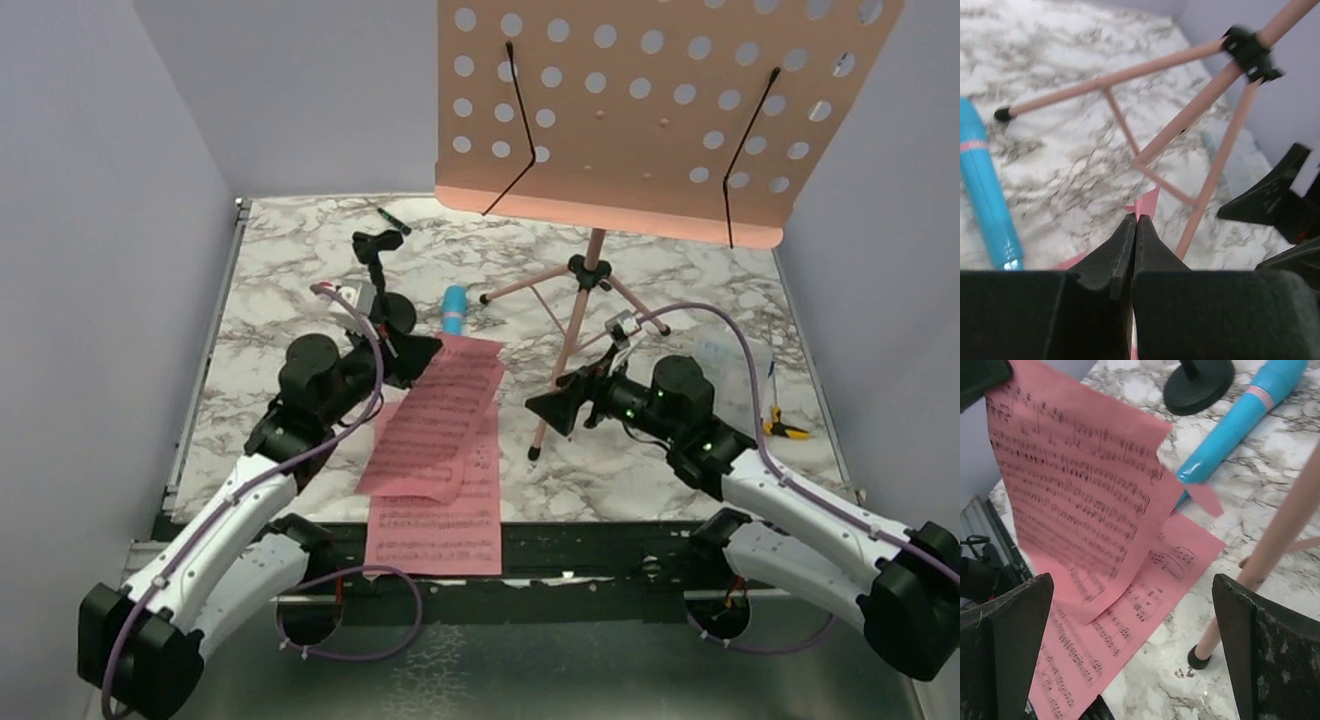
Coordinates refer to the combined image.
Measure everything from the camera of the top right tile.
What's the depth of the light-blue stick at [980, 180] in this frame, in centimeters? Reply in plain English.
The distance between the lens and the light-blue stick at [980, 180] is 31.9 cm.
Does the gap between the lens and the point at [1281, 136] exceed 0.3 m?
yes
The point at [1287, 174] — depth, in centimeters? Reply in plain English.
The distance between the lens and the point at [1287, 174] is 31.2 cm.
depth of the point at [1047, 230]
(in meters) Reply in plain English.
The camera sees the point at [1047, 230] at a depth of 0.367 m.
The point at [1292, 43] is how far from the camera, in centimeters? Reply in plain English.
Along the camera's viewing axis, the point at [1292, 43] is 68.8 cm out.
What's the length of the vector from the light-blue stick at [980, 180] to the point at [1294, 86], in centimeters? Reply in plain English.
The point at [1294, 86] lies at a distance from the light-blue stick at [980, 180] of about 71.0 cm.
